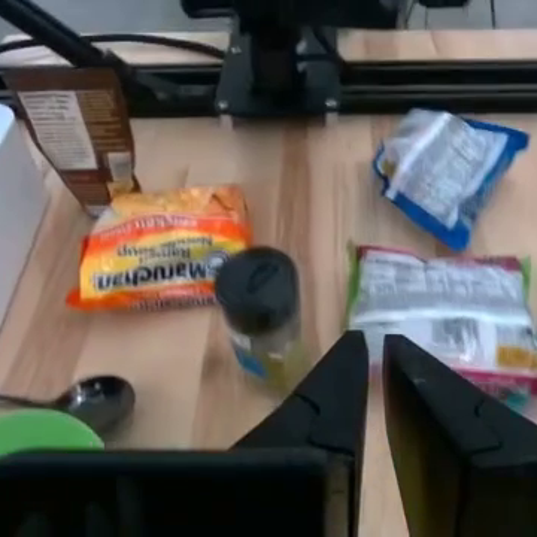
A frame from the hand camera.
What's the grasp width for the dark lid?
I'd estimate 4.2 centimeters.
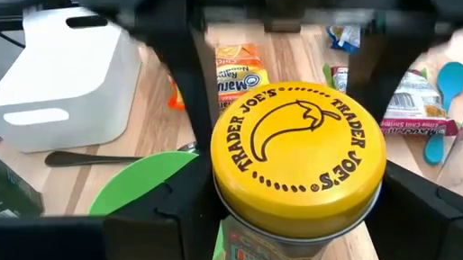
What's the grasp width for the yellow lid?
I'd estimate 4.4 centimeters.
